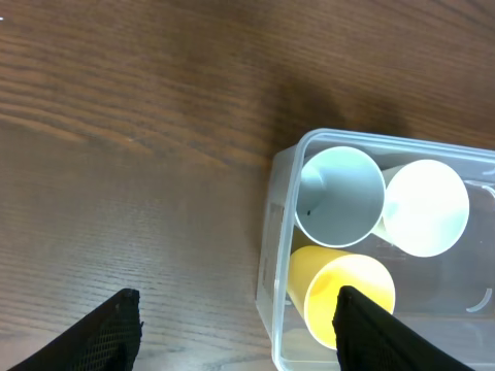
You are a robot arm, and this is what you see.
Question: Tell me how much farther the gripper must advance to line up with the yellow cup at pixel x=327, y=269. In cm, please. Answer in JSON.
Answer: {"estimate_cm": 13.8}

Question: Left of the end effector or right of it, where's the white cup at pixel x=341, y=187? Answer in JSON.
Answer: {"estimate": "right"}

Question: whats the distance to the container at pixel x=476, y=300 from the gripper fingers
In cm, please. Answer in JSON.
Answer: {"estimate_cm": 42.5}

Question: Approach-axis distance from fingertips to the white cup at pixel x=341, y=187, please. In cm, please. Answer in JSON.
Answer: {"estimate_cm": 20.7}

